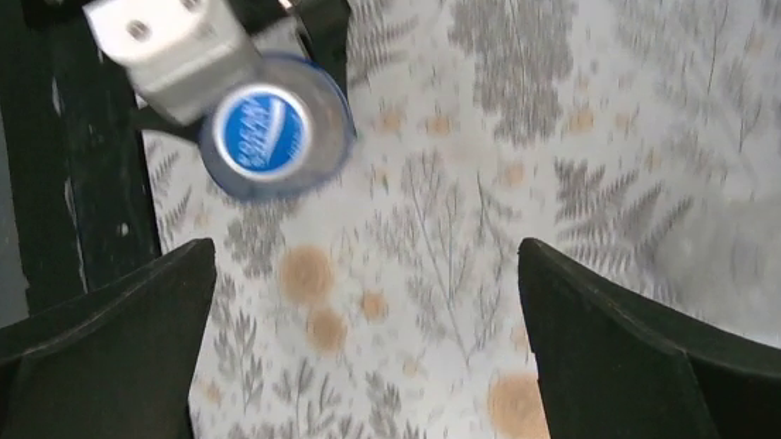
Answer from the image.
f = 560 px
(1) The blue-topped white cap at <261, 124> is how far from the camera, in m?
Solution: Approximately 0.165m.
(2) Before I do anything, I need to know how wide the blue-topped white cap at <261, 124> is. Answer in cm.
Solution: Approximately 2.8cm.
